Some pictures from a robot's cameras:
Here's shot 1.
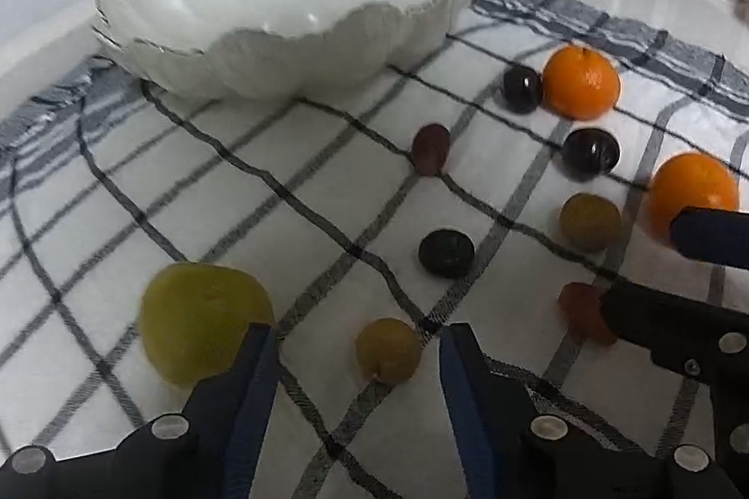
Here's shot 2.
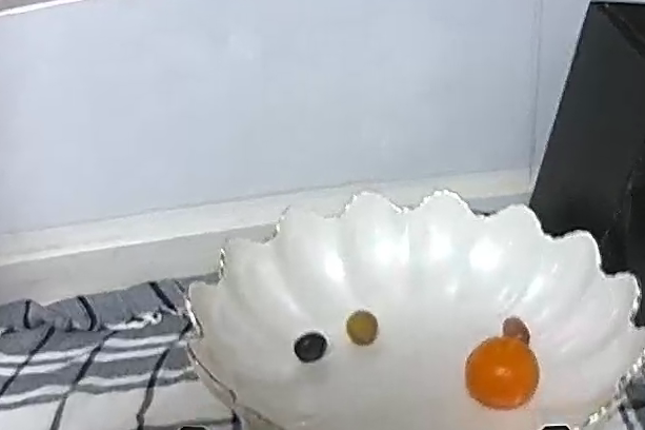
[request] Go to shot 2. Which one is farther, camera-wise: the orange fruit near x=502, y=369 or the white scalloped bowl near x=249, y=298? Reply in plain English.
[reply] That's the white scalloped bowl.
